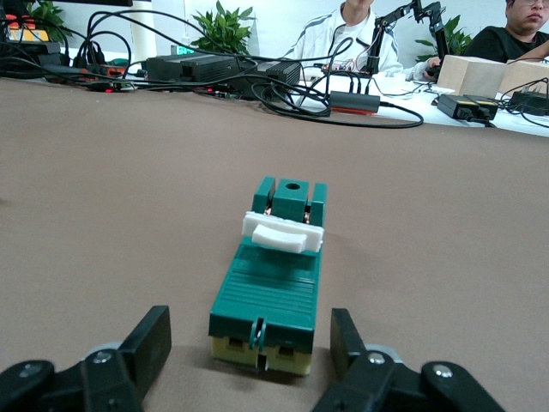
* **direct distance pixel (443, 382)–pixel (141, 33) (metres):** 1.137
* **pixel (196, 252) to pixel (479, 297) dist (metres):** 0.172
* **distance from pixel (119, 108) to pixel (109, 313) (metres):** 0.441
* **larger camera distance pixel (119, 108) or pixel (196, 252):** pixel (119, 108)
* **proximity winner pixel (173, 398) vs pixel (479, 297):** pixel (173, 398)
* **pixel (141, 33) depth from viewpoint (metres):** 0.972
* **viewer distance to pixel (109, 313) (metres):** 0.164
